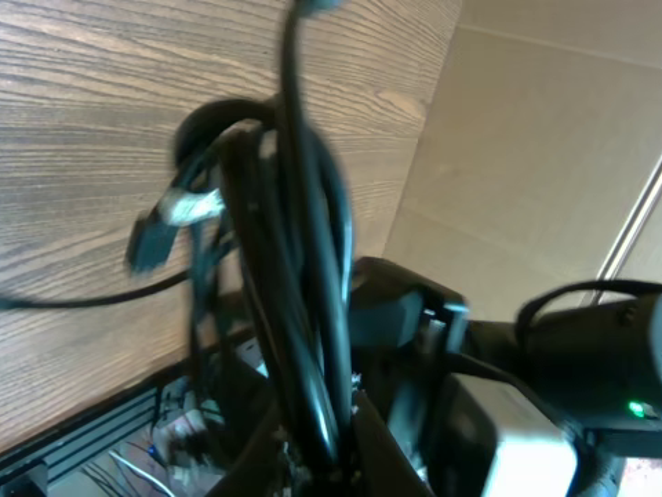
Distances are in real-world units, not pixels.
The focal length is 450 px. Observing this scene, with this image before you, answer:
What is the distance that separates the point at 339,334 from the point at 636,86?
899 millimetres

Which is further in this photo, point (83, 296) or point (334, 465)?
point (83, 296)

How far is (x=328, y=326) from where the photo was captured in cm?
8.4

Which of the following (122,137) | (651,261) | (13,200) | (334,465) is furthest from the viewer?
(651,261)

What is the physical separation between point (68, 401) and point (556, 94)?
2.913 feet

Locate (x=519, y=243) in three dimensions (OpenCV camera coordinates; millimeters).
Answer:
(380, -10, 901)

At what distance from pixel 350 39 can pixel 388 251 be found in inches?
21.53

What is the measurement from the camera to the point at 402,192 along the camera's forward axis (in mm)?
1001

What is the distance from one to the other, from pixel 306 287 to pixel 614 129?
88.8cm

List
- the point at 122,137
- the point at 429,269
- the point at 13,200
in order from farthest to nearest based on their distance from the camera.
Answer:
the point at 429,269
the point at 122,137
the point at 13,200

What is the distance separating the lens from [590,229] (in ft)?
2.73

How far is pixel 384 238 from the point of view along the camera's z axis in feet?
3.34

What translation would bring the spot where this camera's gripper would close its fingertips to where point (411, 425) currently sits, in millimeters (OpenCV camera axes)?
(34, 40, 90)

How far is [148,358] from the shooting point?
51.8 centimetres

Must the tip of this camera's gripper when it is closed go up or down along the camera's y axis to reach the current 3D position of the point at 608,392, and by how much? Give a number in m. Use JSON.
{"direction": "down", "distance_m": 0.028}

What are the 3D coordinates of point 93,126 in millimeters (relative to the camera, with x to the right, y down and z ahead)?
(-187, -96, 351)

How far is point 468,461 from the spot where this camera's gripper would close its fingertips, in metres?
0.08

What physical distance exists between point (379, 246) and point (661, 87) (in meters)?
0.59

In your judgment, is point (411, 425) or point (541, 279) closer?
point (411, 425)

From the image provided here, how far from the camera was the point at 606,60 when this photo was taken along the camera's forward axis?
77.0 cm

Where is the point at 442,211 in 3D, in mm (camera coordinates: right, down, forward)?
(240, -79, 971)

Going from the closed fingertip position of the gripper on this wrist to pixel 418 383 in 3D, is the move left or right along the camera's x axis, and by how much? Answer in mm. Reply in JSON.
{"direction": "right", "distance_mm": 37}

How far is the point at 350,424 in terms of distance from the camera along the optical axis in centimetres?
7.6

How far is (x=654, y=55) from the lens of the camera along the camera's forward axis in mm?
736

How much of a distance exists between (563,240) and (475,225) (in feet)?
0.56

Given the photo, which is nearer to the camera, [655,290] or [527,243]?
[655,290]

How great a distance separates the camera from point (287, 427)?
7.4cm
